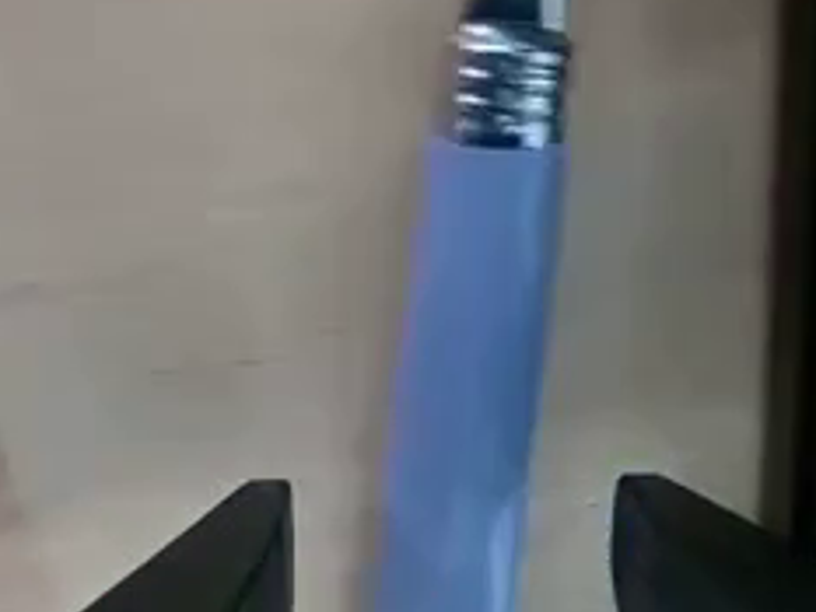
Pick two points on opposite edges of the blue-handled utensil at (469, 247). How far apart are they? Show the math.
Actual span ≈ 1.3 cm
Edge pixels: (415, 241), (551, 258)
Span in the image = √((551 − 415)² + (258 − 241)²) = 137 px
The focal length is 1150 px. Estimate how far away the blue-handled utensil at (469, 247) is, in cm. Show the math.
Depth = focal length × actual span / span in the image = 1150 × 1.3 / 137 = 10.9 cm
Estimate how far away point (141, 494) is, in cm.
12.1
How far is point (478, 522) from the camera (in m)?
0.125
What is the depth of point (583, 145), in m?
0.111
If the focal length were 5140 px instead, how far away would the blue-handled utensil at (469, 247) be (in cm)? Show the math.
Depth = focal length × actual span / span in the image = 5140 × 1.3 / 137 = 48.8 cm
